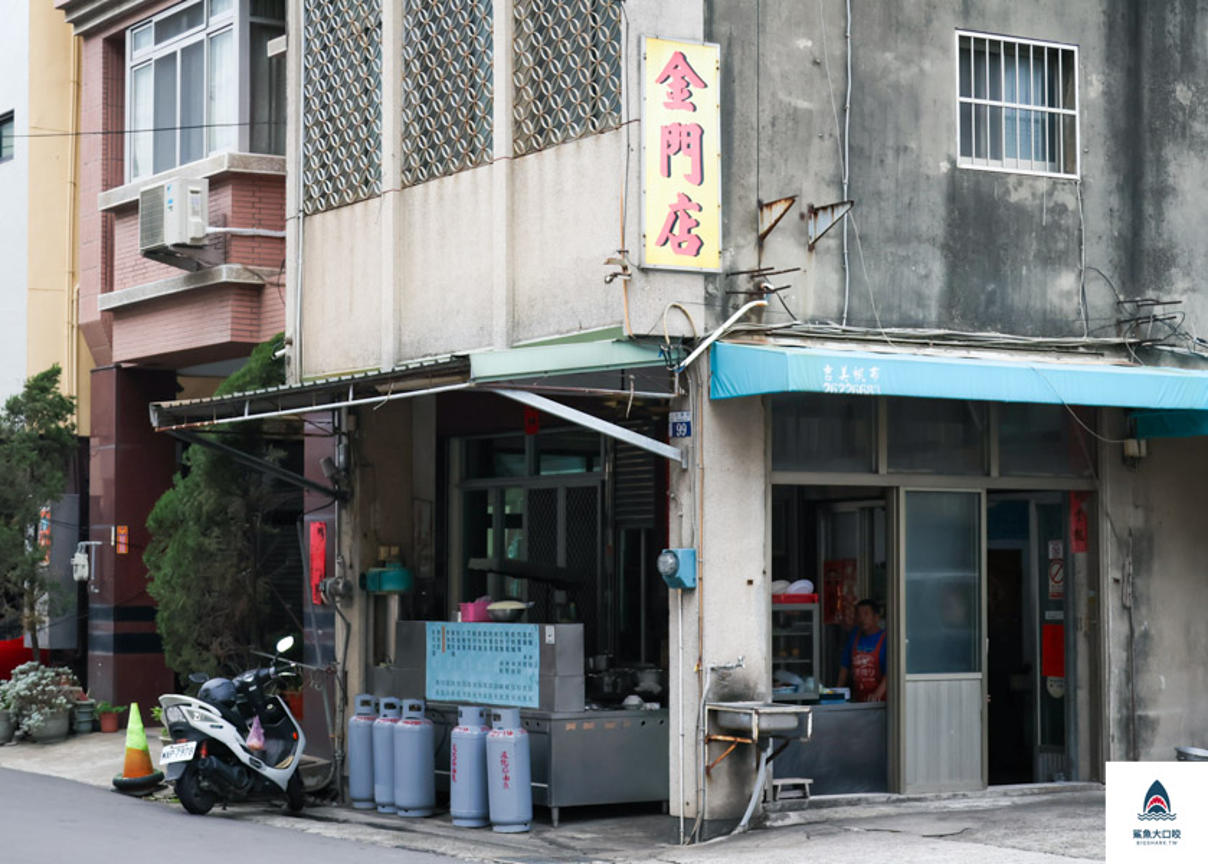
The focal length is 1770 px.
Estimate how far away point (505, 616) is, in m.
15.51
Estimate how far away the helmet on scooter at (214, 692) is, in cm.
1556.2
